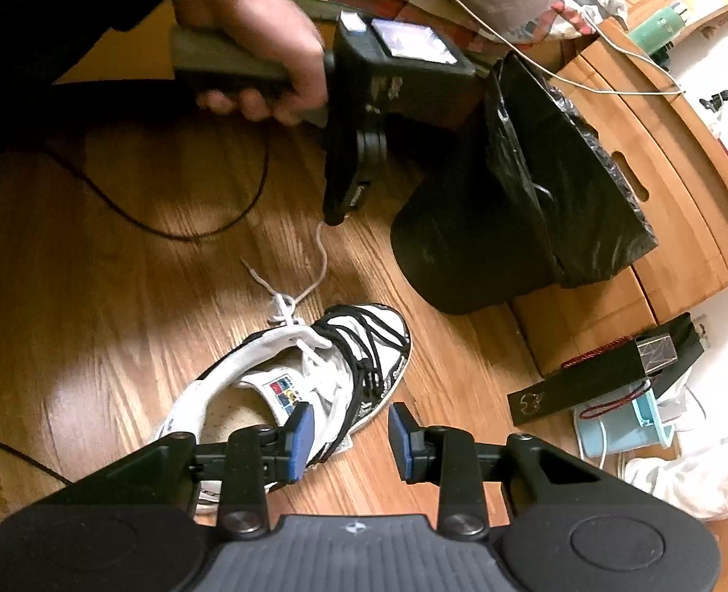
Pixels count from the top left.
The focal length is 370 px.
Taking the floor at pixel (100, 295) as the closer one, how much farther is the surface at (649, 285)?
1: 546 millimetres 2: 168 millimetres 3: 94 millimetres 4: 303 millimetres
2
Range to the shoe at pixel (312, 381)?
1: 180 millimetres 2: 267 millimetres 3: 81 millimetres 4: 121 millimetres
2
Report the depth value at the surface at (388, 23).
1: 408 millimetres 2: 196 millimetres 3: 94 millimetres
2
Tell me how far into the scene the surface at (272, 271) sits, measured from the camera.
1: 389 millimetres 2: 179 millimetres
1
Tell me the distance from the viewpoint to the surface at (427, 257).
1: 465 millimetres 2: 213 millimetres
1
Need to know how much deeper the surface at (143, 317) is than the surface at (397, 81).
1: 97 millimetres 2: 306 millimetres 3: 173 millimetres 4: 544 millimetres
1
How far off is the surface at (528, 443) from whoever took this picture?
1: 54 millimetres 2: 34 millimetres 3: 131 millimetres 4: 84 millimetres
4
